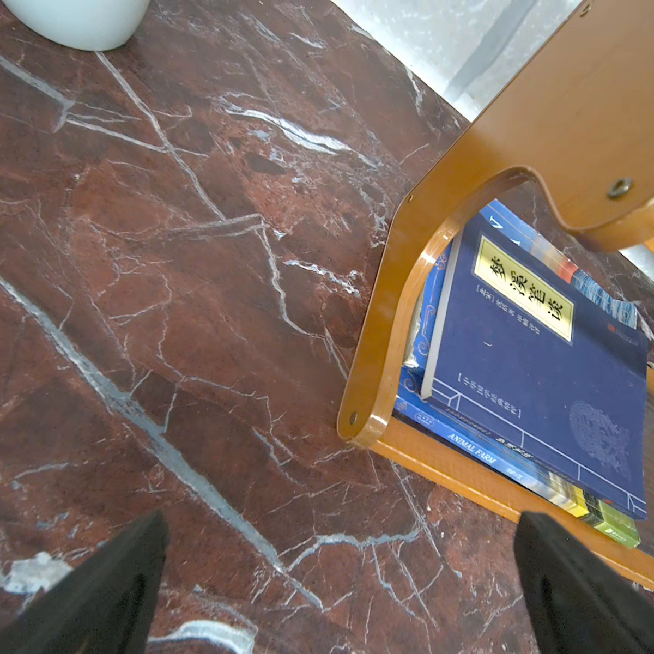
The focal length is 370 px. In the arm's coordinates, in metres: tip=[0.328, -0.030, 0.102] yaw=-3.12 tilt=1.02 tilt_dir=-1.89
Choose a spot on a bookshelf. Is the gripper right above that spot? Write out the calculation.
Bookshelf: at (598, 126)
Going straight down, the gripper lands at: (245, 527)
Error right in the image ≈ 0.069 m
Error up in the image ≈ 0.116 m
Image right, in the arm's axes = (cos(yaw), sin(yaw)) = (cos(-3.12), sin(-3.12)) = (-1.000, -0.022)
Image up, in the arm's axes = (-sin(yaw), cos(yaw)) = (0.022, -1.000)
Move = error right × image right + error up × image up = 0.069 × (-1.000, -0.022) + 0.116 × (0.022, -1.000) = (-0.066, -0.118) m
Goal = tip + move = (0.328, -0.030) + (-0.066, -0.118) = (0.262, -0.148) m
Length of the move = √((-0.066)² + (-0.118)²) = 0.135 m
Lined up (within 0.02 m)? 0.135 ≥ 0.02, so no
